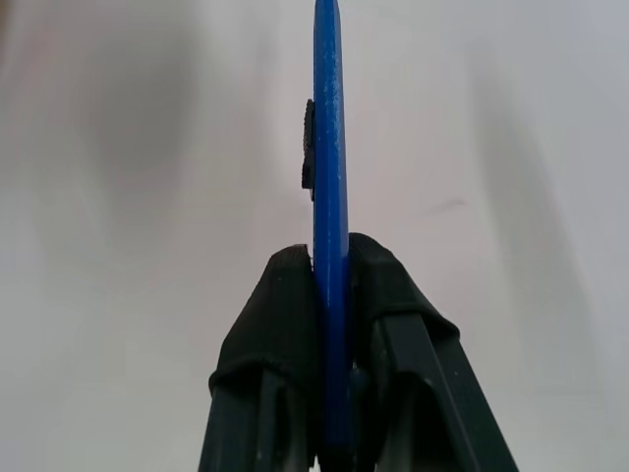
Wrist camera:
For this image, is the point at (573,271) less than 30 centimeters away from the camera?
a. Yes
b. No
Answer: a
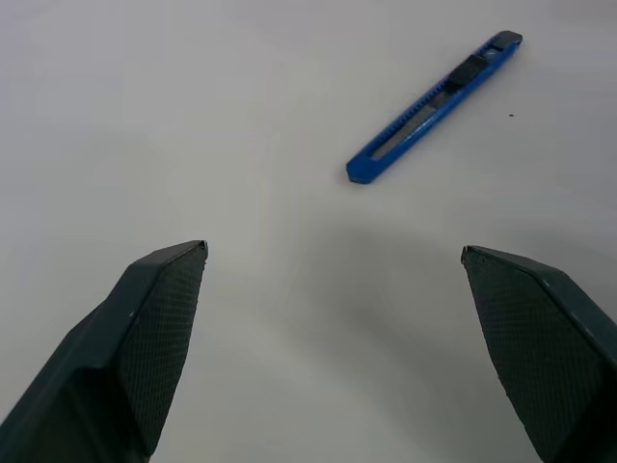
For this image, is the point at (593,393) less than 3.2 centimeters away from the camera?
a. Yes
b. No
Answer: b
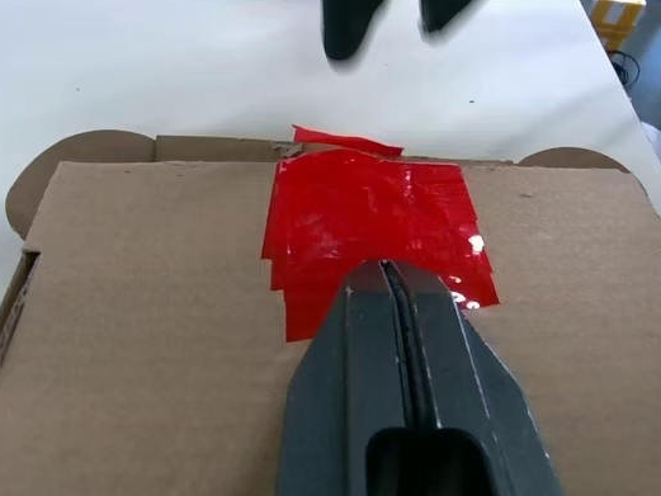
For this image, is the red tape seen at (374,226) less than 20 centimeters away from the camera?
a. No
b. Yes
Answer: b
